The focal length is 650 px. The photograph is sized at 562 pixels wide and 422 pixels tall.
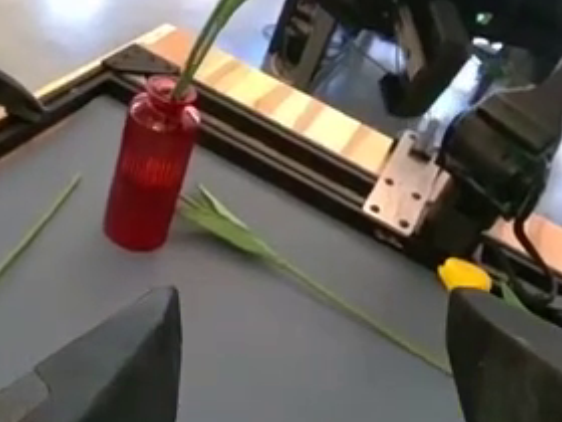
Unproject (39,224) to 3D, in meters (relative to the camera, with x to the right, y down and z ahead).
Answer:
(-0.181, 0.010, 0.479)

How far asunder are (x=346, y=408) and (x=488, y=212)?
0.741ft

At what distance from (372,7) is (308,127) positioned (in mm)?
363

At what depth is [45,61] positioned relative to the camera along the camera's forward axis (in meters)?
2.108

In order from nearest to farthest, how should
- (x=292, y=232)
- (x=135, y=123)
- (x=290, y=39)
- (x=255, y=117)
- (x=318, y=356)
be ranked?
(x=135, y=123) < (x=318, y=356) < (x=292, y=232) < (x=255, y=117) < (x=290, y=39)

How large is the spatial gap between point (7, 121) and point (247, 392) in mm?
300

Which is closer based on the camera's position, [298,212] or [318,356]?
[318,356]

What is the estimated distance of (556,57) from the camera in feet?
1.281

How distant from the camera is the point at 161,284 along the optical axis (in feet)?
1.575

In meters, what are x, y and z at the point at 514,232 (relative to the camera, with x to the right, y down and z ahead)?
(0.228, 0.021, 0.647)

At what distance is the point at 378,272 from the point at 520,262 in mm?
154

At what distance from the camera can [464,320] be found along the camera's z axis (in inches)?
3.94

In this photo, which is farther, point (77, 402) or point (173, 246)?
point (173, 246)

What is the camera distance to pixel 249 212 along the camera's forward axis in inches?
22.67

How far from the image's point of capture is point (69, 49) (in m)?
2.212

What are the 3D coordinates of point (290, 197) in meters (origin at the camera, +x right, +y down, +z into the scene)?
(0.008, -0.012, 0.610)

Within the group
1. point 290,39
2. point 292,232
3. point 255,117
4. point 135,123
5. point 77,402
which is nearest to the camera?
point 77,402

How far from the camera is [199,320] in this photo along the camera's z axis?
1.531ft

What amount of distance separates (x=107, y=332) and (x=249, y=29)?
2.817m

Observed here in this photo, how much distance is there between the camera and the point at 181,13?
8.895ft

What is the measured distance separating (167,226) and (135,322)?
413mm

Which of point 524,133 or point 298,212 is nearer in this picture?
point 524,133

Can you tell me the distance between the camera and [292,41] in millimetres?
2428
